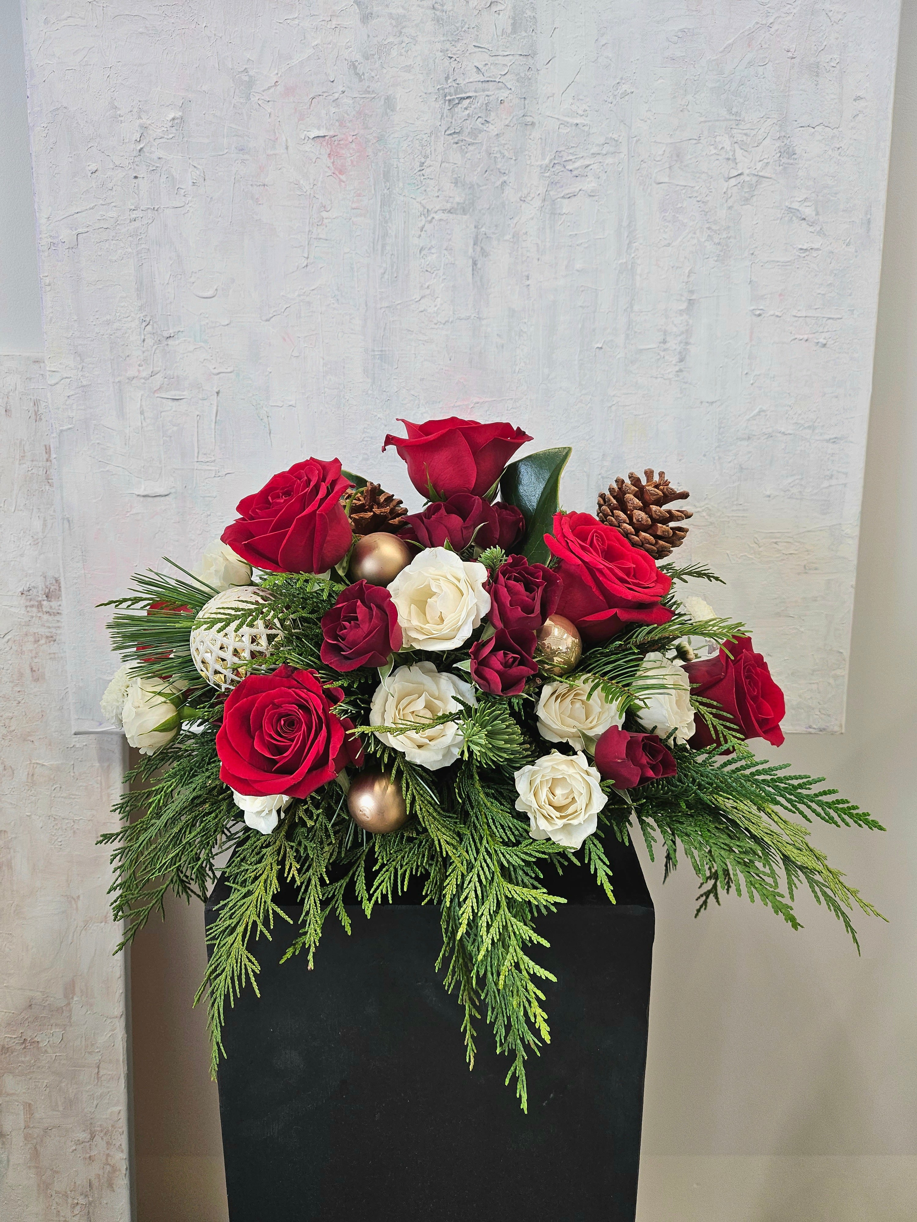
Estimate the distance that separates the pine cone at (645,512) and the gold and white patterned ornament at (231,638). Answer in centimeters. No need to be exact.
That's roughly 24 centimeters.
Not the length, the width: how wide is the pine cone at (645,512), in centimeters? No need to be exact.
It's about 5 centimeters across.
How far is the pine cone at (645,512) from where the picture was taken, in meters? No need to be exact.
About 0.58 meters from the camera.
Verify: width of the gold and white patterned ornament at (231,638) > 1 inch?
Yes
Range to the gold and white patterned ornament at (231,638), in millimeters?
Its depth is about 532 millimeters.
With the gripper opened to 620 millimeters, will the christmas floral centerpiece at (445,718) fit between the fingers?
Yes
